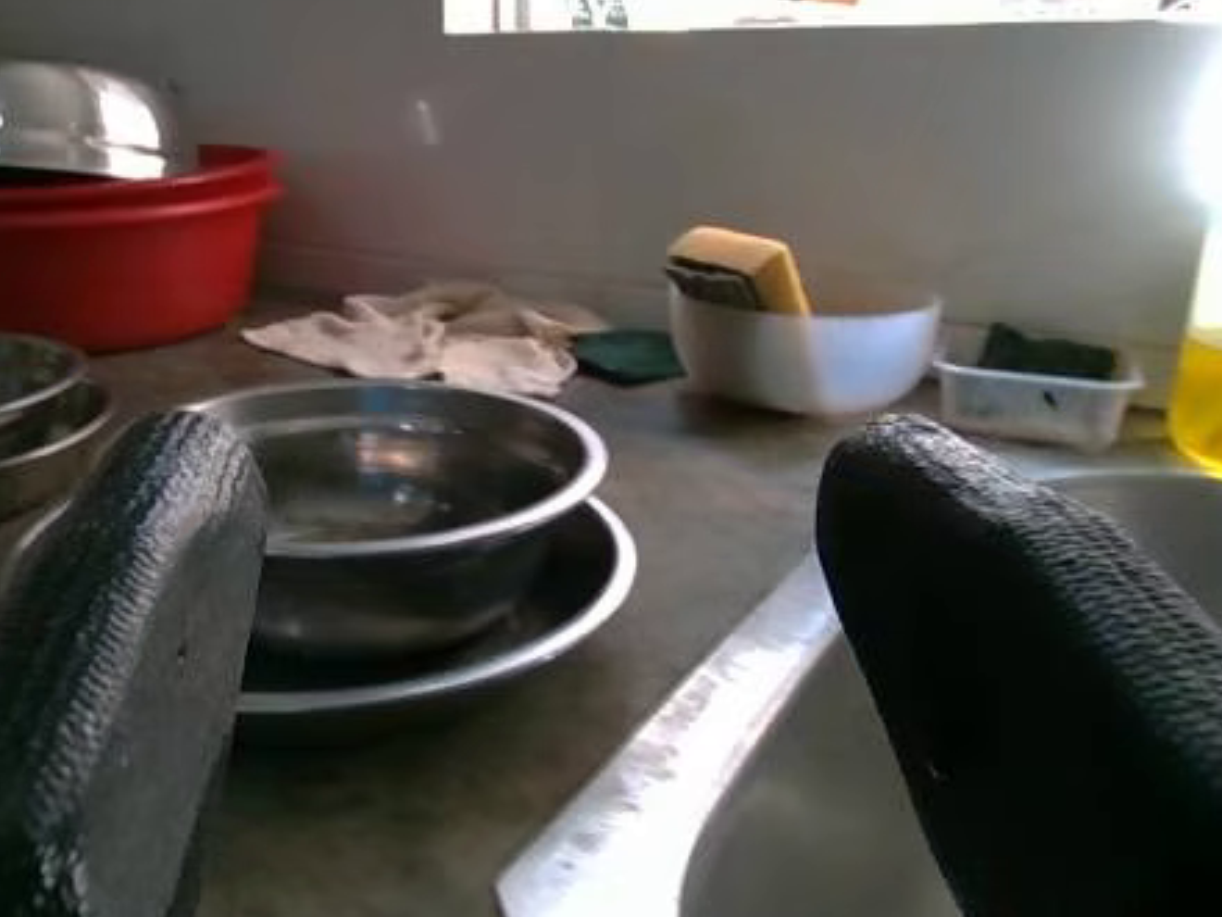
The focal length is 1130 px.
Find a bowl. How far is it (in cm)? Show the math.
Pixel: (842, 359)
Opposite edges: (676, 345), (931, 345)
Span in the image = 931 − 676 = 255 px
True span ≈ 12.2 cm
Depth = focal length × true span ÷ span in the image = 1130 × 12.2 ÷ 255 = 54.1 cm
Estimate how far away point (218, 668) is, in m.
0.083
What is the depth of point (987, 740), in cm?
7.5
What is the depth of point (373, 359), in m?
0.668
